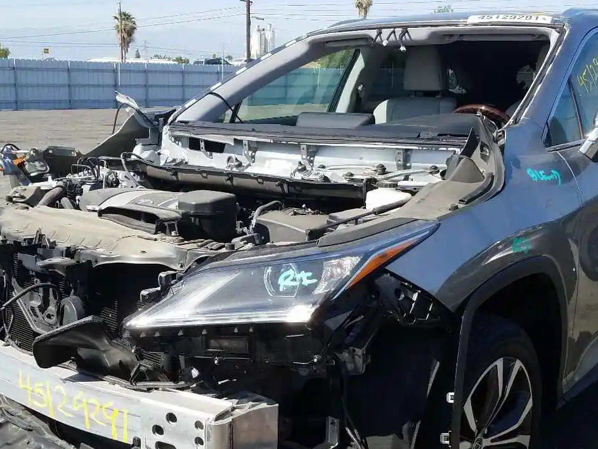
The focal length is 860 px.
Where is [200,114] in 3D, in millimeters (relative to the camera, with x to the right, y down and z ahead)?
(-547, -609, 4827)

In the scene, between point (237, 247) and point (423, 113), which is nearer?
point (237, 247)

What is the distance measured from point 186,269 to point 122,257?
0.33m

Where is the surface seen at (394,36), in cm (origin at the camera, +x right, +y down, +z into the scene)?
(50, -98, 458)

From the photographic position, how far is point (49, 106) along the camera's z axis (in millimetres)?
40982

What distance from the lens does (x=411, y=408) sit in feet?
8.14

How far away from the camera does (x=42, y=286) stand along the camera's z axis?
130 inches

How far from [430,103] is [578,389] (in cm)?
175

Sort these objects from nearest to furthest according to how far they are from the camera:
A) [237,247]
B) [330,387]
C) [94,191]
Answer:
1. [330,387]
2. [237,247]
3. [94,191]

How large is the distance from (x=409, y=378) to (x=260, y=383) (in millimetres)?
440

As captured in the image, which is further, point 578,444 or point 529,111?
point 578,444

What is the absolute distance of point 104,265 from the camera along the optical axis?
3039mm

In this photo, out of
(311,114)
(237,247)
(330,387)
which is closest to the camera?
(330,387)

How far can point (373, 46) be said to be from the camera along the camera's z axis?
4778 millimetres

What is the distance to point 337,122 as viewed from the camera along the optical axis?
4.43 metres

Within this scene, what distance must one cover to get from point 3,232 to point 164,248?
95 centimetres

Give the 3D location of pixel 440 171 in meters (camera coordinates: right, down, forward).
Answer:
(0.56, -0.21, 3.45)

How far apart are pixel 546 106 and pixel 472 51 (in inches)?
55.4

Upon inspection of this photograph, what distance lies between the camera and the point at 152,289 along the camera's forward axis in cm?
274

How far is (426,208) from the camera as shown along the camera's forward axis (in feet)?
8.97

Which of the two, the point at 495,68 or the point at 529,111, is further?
the point at 495,68

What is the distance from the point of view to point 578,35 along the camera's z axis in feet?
12.5

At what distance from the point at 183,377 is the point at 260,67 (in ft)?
9.29
